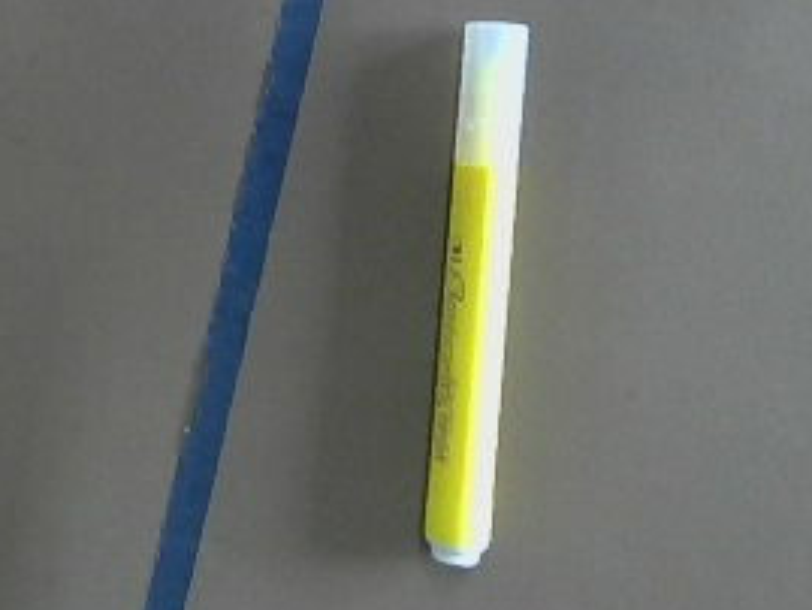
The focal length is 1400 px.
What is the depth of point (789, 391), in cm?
35.3
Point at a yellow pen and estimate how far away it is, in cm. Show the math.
Position in the image: (460, 496)
Opposite edges: (454, 562), (497, 24)
Size in the image = √((497 - 454)² + (562 - 24)²) = 540 px
Physical size ≈ 13.3 cm
Depth = focal length × physical size / size in the image = 1400 × 13.3 / 540 = 34.5 cm
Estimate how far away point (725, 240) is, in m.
0.354
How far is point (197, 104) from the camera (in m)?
0.357
